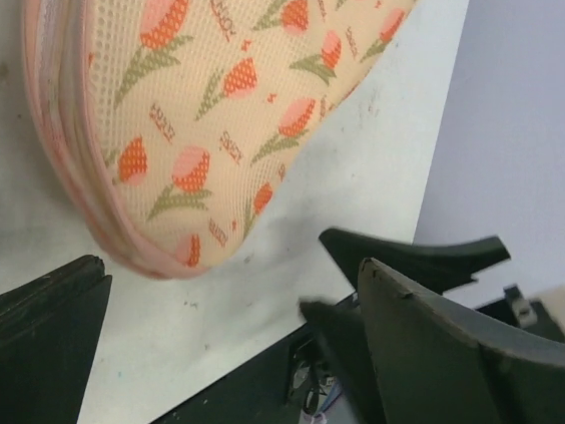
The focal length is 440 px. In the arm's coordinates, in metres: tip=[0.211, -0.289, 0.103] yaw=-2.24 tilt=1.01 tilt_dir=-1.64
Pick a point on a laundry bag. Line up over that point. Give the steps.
Laundry bag: pixel (192, 65)
Spot straight below the gripper: (147, 233)
Gap right in the image: about 0.038 m
Gap up in the image: about 0.062 m
Image right, in the arm's axes = (cos(yaw), sin(yaw)) = (cos(-2.24), sin(-2.24)) = (-0.620, -0.784)
Image up, in the arm's axes = (-sin(yaw), cos(yaw)) = (0.784, -0.620)
Move = gap right * image right + gap up * image up = 0.038 * (-0.620, -0.784) + 0.062 * (0.784, -0.620) = (0.025, -0.068) m
Target = tip + move = (0.211, -0.289) + (0.025, -0.068) = (0.236, -0.357) m
Length of the move = sqrt(0.025^2 + (-0.068)^2) = 0.072 m
Lined up to begin with (within 0.02 m)? 0.072 >= 0.02, so no
